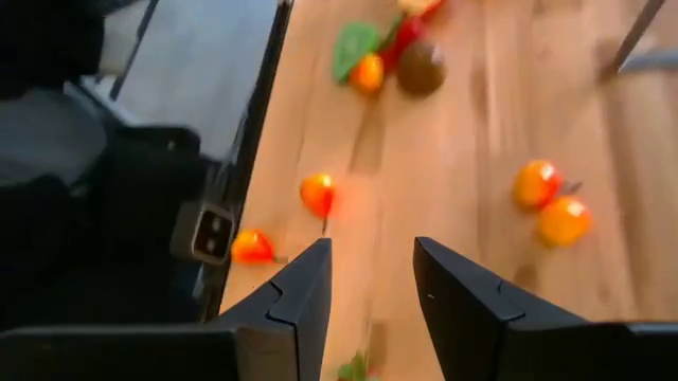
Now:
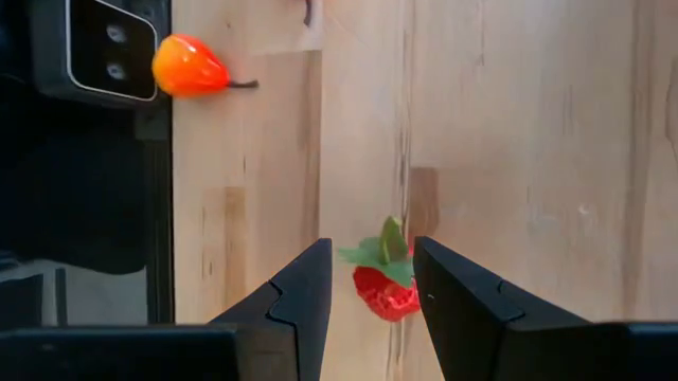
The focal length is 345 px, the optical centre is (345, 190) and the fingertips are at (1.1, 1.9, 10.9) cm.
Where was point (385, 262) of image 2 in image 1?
[352, 379]
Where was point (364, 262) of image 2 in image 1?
[342, 376]
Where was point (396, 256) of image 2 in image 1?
[360, 376]
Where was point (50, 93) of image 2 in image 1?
[174, 255]
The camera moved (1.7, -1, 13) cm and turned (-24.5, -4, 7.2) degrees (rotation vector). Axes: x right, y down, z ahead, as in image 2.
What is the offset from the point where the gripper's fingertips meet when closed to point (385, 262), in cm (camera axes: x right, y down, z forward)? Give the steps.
Match in image 1: (352, 379)
Lens distortion: small
With the camera's turn undone = (352, 379) rotated by (24.5, 4, -7.2) degrees = (386, 213)
Parallax in y = 213 - 262 = -49 px
Pixels from centre = 213 - 190 = 23 px
Depth = (focal length * move down - pixels from centre * move ahead) / parallax = (345 * (-1) - 23 * 13) / (-49) = (-345 - 299) / (-49) = -644 / (-49) = 13.1 cm
Right of the camera = (x - centre x) * depth / focal length = (385 - 345) * 13.1 / 345 = 1.5 cm
Down from the camera = (y - centre y) * depth / focal length = (262 - 190) * 13.1 / 345 = 2.7 cm
From the fingertips = (right, down, depth) - fingertips = (1.5, 2.7, 13.1) - (1.1, 1.9, 10.9) = (0.4, 0.8, 2.2) cm
Is that point where the fingertips would close? no
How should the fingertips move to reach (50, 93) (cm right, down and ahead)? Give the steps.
Match in image 1: (174, 255)
Lens distortion: small
With the camera's turn undone = (174, 255) rotated by (24.5, 4, -7.2) degrees = (203, 125)
Parallax in x = 203 - 50 = 153 px
Pixels from centre = 203 - 345 = -142 px
Depth = (focal length * move right - pixels from centre * move ahead) / parallax = (345 * 1.7 - (-142) * 13) / 153 = (586.5 - (-1846)) / 153 = 2432.5 / 153 = 15.9 cm
Right of the camera ~ -13.8 cm
Down from the camera ~ -4.5 cm
From the fingertips = (right, down, depth) - fingertips = (-13.8, -4.5, 15.9) - (1.1, 1.9, 10.9) = (-14.9, -6.4, 5.0) cm
Is that point where the fingertips would close? no
